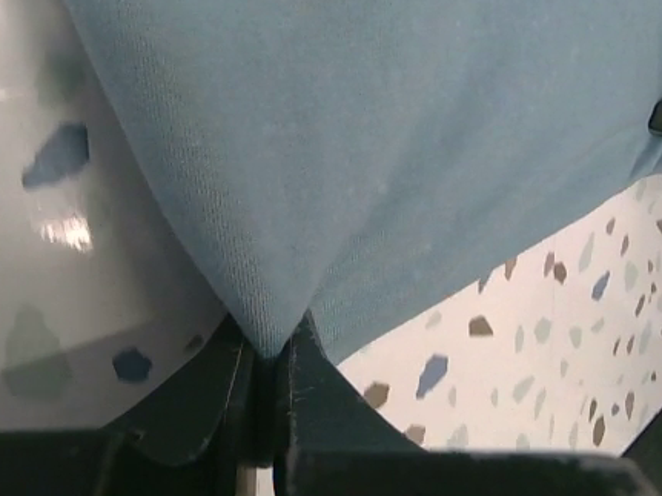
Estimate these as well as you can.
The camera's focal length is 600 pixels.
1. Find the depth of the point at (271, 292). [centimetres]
13.3 centimeters
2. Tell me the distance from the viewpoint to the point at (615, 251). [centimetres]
30.8 centimeters
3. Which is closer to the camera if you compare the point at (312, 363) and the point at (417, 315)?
the point at (312, 363)
